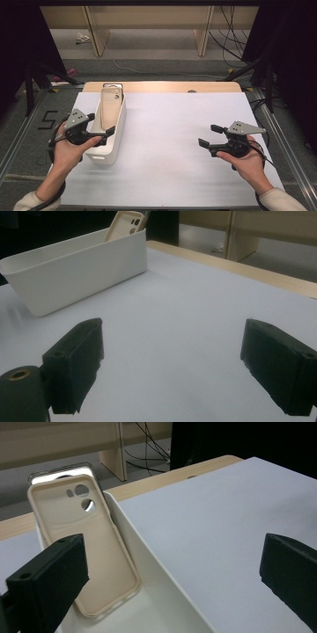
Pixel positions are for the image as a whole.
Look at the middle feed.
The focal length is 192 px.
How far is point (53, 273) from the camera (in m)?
0.324
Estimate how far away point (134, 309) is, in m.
0.342
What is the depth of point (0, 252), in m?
0.638
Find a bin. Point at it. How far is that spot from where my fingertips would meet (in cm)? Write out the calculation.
Where the fingertips would meet: at (170, 327), depth ≈ 11.2 cm
Bin: at (74, 267), depth ≈ 34.2 cm
Forward = object depth - fingertip depth = 34.2 - 11.2 = 23.0 cm
Right of the fingertips ≈ -15.3 cm
Down from the fingertips ≈ -9.4 cm
Total distance = sqrt(forward^2 + right^2 + down^2) = sqrt(23.0^2 + (-15.3)^2 + (-9.4)^2) = 29.2 cm
